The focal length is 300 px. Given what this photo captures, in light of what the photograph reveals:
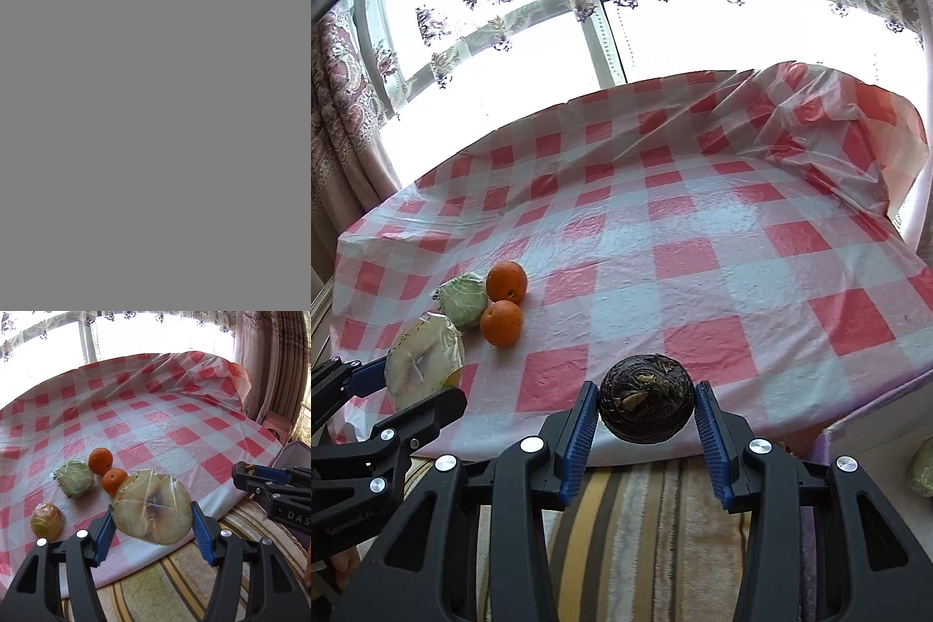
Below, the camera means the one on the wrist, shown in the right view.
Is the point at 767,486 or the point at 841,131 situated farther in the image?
the point at 841,131

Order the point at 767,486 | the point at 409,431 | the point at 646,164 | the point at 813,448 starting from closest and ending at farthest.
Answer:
1. the point at 767,486
2. the point at 409,431
3. the point at 813,448
4. the point at 646,164

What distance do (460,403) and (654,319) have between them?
14.8 cm

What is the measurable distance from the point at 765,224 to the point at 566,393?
24.8 centimetres

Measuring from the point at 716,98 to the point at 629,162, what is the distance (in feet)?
0.715

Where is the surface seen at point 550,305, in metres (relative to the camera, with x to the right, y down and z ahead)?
(-0.067, -0.005, 0.274)

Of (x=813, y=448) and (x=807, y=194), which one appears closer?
(x=813, y=448)

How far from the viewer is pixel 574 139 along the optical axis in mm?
539

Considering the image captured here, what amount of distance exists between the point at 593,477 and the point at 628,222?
282 millimetres

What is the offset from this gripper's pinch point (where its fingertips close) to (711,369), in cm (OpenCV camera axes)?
(4.4, -0.2, 5.0)

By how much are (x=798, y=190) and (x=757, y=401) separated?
0.293 meters

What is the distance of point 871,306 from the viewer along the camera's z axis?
0.537 feet

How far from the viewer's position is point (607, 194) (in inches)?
17.19

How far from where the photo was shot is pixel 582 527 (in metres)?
0.125

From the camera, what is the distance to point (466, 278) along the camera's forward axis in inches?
11.15

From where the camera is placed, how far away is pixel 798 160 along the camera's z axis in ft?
1.056

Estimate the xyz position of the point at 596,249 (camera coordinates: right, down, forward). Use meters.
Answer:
(-0.028, -0.069, 0.322)

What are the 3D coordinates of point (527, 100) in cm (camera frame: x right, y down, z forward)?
(-25.0, -52.8, 57.8)

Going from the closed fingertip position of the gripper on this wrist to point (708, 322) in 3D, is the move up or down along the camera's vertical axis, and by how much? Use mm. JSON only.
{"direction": "up", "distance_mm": 31}

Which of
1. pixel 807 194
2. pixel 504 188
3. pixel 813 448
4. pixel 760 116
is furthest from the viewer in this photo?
pixel 504 188

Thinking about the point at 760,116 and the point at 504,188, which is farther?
the point at 504,188

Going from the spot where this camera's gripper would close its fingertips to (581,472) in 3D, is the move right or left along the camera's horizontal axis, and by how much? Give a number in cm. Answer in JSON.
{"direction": "left", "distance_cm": 2.5}

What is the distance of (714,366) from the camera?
17.9 cm

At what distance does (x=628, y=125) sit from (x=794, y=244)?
439 mm

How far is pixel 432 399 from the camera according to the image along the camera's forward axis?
0.114m

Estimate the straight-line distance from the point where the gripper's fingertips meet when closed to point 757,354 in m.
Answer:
0.088

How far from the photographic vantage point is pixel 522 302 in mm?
294
